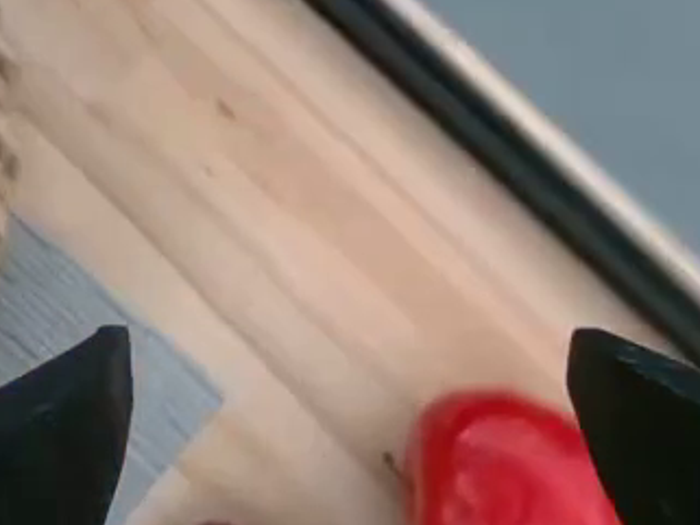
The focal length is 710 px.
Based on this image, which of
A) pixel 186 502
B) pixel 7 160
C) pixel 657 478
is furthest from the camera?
pixel 186 502

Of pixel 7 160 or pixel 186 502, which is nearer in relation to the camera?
pixel 7 160

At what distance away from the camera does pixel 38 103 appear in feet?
0.997

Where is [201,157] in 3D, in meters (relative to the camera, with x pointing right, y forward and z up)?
(-0.067, 0.312, 0.047)

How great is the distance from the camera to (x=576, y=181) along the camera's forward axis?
326 millimetres

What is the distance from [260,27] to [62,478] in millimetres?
285

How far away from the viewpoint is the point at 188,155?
1.022 ft

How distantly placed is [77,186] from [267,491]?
0.504ft

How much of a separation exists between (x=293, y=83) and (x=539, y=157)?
11.7 centimetres

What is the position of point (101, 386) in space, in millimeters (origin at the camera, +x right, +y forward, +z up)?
(-31, 87, -16)

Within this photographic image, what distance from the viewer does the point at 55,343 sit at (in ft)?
0.945

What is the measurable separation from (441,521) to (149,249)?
6.33 inches

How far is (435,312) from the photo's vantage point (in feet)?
1.044

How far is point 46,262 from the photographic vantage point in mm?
293

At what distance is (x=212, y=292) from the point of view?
303 mm

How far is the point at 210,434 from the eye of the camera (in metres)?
0.293
